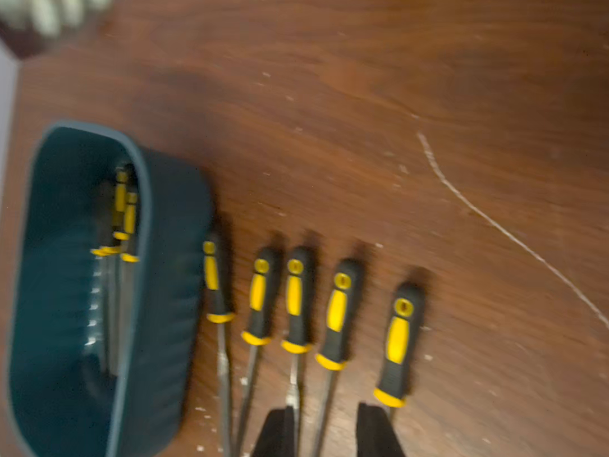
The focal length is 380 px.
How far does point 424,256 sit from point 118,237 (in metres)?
0.267

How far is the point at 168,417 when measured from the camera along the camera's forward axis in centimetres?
28.8

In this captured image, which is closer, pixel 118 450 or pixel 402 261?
pixel 402 261

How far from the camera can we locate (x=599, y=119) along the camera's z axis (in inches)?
6.51

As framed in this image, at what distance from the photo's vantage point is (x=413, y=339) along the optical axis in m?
0.200

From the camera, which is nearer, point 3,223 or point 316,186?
point 316,186

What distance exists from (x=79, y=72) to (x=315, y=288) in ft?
1.158

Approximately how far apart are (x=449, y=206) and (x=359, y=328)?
0.274ft

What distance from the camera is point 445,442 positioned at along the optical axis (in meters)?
0.198

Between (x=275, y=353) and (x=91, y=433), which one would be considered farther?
(x=91, y=433)

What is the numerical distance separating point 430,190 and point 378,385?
0.104 m

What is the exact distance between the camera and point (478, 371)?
0.626 ft

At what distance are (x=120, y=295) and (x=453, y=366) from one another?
0.287 m

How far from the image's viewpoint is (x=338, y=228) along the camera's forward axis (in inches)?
9.20

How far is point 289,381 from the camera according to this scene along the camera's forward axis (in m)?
0.250

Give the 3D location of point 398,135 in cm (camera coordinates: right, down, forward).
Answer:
(5.4, -4.9, 21.4)

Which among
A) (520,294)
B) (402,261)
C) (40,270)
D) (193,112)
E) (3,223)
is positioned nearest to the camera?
(520,294)

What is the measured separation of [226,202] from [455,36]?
0.180 m

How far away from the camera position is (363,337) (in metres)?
0.224

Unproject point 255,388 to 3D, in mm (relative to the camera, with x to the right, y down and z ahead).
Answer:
(-33, 103, 265)

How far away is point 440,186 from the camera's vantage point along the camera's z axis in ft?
0.661

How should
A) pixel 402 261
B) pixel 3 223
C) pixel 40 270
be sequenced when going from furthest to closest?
pixel 3 223, pixel 40 270, pixel 402 261

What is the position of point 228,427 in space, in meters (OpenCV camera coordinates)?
(-0.055, 0.134, 0.277)
